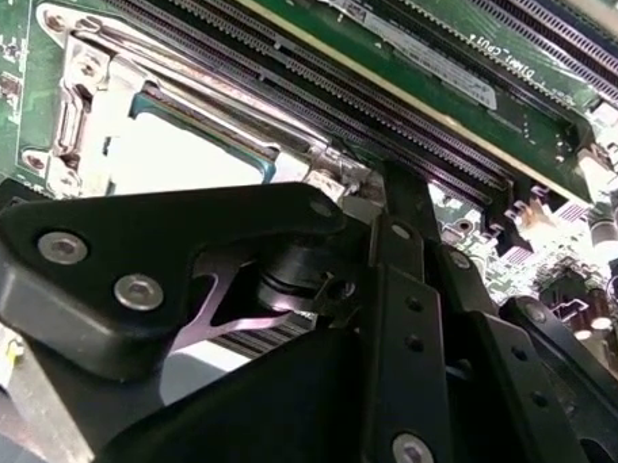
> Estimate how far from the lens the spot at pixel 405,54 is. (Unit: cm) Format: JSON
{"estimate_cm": 10.7}
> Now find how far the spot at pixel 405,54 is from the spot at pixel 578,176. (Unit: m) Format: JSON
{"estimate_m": 0.047}
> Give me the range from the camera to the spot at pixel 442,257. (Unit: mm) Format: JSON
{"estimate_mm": 123}
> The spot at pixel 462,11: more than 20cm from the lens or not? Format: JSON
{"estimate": false}
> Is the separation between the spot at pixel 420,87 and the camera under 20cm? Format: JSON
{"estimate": true}
